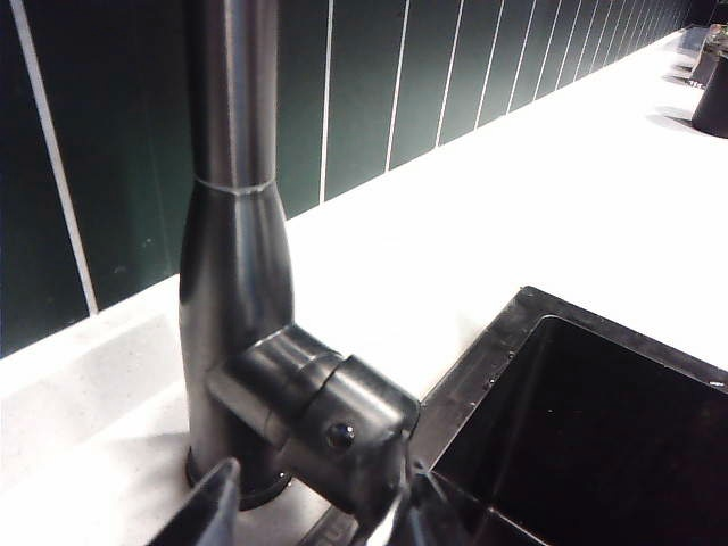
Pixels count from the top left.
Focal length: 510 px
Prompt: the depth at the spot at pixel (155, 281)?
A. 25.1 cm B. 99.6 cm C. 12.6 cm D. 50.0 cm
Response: A.

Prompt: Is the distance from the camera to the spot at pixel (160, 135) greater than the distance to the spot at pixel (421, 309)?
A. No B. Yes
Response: A.

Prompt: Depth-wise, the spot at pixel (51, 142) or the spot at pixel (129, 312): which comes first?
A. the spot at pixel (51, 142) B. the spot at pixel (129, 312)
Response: A.

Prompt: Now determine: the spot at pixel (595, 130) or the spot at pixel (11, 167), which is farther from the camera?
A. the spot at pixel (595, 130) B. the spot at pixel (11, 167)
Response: A.

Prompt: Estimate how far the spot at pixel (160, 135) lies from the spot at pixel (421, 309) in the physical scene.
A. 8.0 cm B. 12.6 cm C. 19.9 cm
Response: C.

